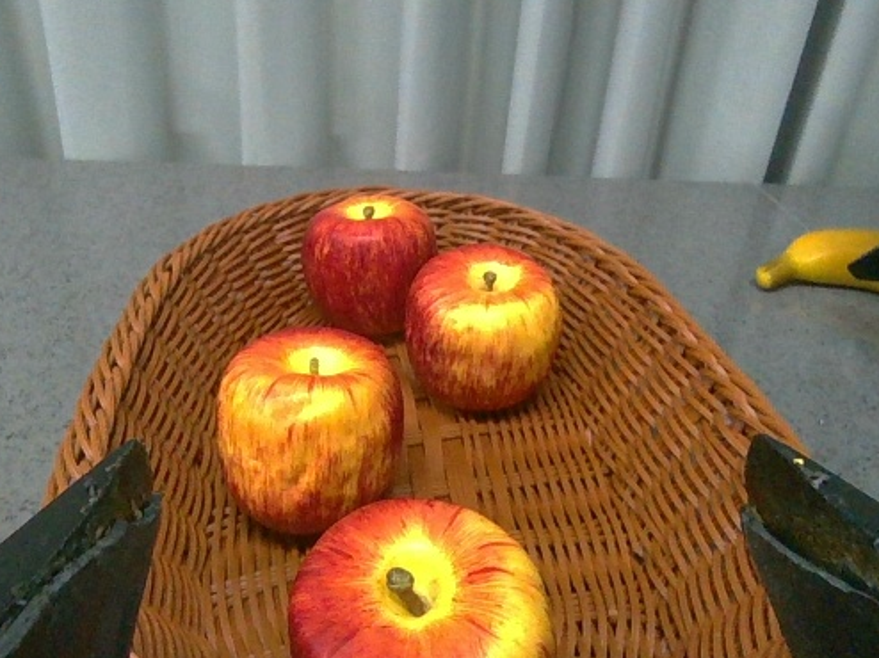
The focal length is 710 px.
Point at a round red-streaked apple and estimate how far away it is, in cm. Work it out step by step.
Pixel: (417, 603)
Edges: (289, 606), (547, 606)
Size in pixels = 547 − 289 = 258 px
Real size ≈ 6.4 cm
Distance = focal length × real size / size in pixels = 710 × 6.4 / 258 = 17.6 cm
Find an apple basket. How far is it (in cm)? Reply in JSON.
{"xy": [614, 473], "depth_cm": 29.4}
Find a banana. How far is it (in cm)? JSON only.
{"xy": [817, 260], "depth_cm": 46.6}
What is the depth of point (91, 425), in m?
0.236
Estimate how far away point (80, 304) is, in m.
0.429
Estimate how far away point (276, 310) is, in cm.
39.2
